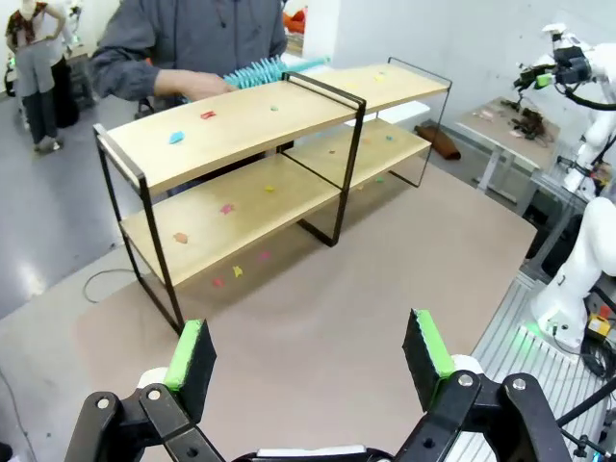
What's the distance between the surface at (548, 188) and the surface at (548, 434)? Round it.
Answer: They're about 204 cm apart.
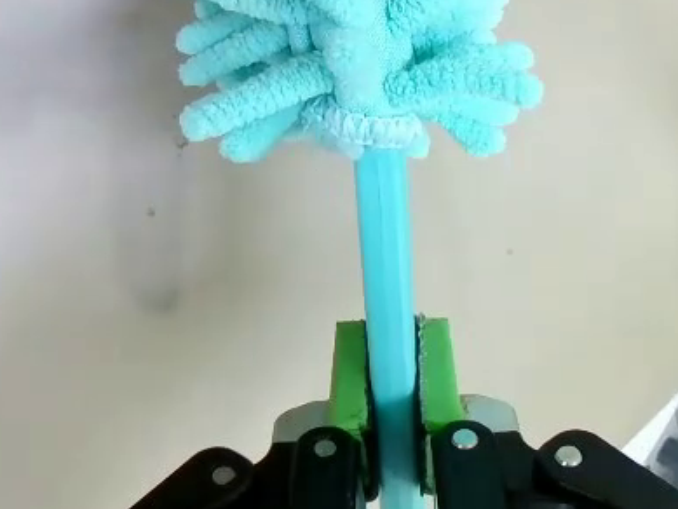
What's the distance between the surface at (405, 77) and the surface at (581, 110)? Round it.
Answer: They're about 21 cm apart.
